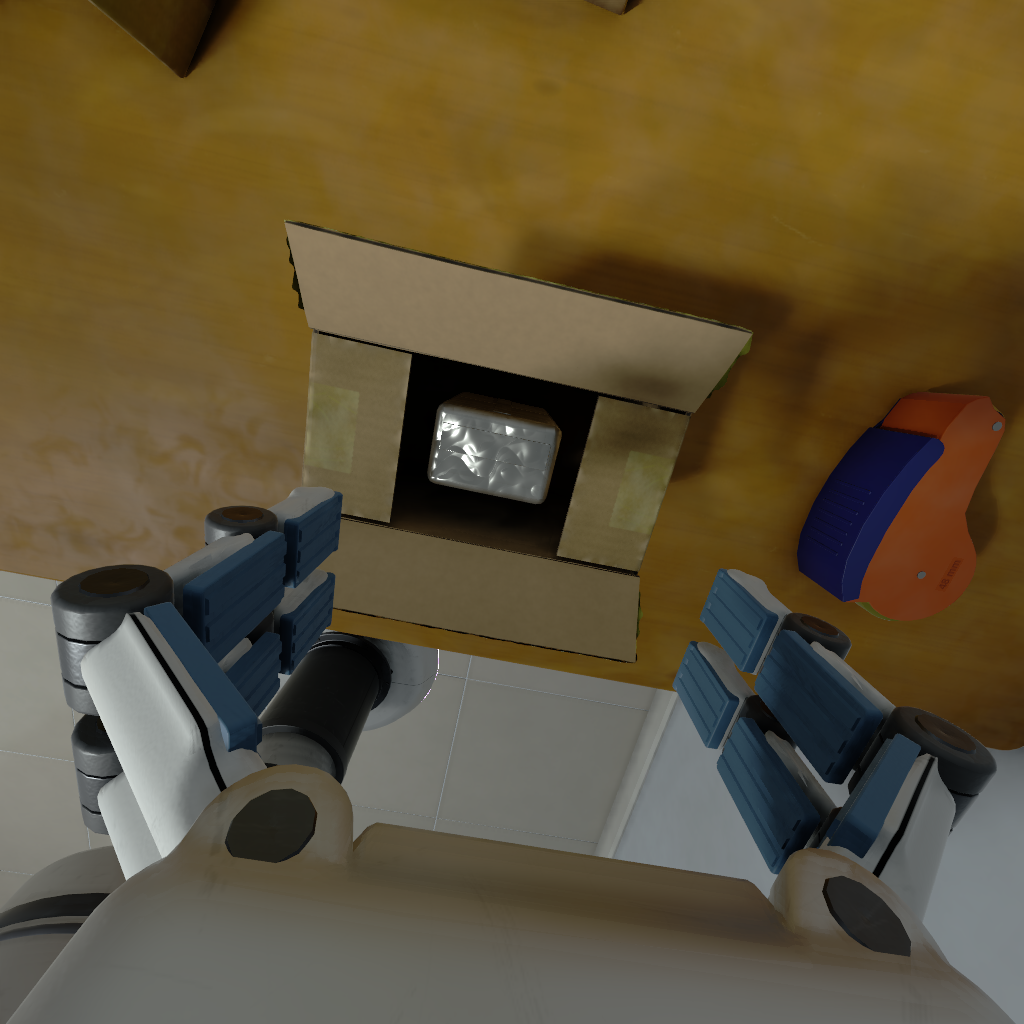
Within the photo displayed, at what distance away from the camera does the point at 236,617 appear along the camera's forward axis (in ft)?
0.29

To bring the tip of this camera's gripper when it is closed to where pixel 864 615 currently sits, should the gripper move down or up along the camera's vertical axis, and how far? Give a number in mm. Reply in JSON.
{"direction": "down", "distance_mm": 74}

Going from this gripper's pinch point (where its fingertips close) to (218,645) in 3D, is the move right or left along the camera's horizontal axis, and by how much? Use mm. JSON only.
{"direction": "left", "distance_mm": 58}

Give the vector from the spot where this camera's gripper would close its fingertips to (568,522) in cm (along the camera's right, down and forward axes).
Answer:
(2.9, -2.2, 10.3)

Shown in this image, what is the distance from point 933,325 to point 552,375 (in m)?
0.35

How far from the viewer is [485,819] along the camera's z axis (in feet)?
5.08

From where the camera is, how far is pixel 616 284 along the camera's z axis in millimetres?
343

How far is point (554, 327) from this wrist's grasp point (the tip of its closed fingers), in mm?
122

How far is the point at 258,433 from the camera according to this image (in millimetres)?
380

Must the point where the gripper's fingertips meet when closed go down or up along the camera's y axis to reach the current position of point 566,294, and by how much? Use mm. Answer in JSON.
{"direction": "up", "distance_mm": 118}

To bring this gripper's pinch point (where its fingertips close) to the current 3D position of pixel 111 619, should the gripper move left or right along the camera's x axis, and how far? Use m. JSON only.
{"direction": "left", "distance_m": 0.064}

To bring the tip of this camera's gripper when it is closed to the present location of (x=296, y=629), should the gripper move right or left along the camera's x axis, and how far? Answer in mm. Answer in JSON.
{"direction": "left", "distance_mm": 61}

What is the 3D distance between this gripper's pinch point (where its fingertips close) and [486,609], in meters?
0.10

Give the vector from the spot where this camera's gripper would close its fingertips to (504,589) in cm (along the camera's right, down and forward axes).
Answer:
(-0.7, 1.5, 9.8)

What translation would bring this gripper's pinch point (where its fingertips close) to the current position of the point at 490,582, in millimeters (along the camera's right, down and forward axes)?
(-15, 11, 98)

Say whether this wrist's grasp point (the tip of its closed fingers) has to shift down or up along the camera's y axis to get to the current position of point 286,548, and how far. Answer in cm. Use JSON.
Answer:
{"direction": "up", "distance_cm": 1.9}

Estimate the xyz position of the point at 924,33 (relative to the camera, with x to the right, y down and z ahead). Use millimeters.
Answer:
(276, -320, 295)

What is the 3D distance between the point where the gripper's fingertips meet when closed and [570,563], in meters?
0.11

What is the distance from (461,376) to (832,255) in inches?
11.77

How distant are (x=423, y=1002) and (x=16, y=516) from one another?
58.2 cm
